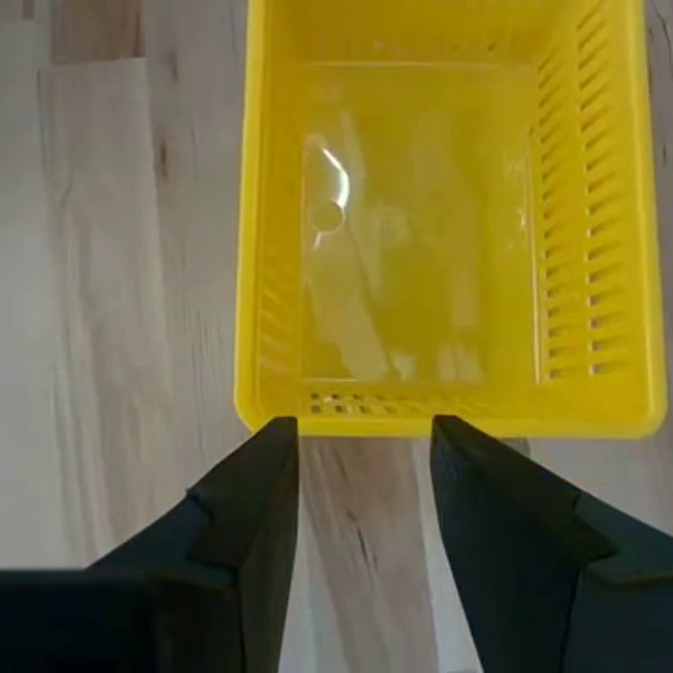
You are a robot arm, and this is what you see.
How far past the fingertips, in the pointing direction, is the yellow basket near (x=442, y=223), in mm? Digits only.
140
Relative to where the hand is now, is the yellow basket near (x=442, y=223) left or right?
right
